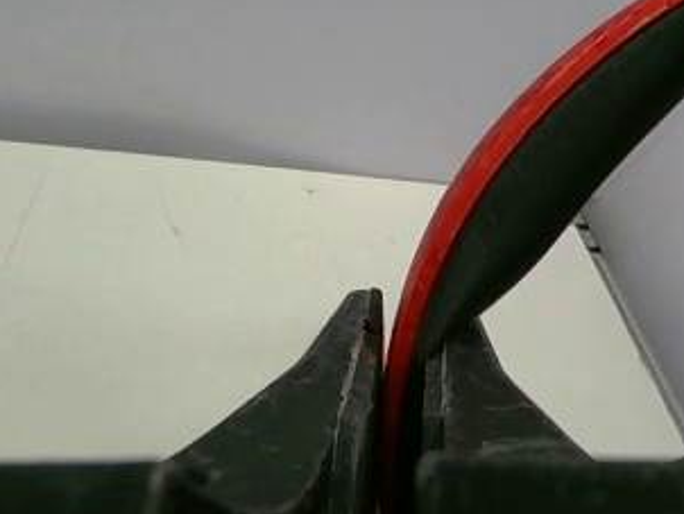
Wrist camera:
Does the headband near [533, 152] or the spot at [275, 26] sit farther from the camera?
the spot at [275, 26]

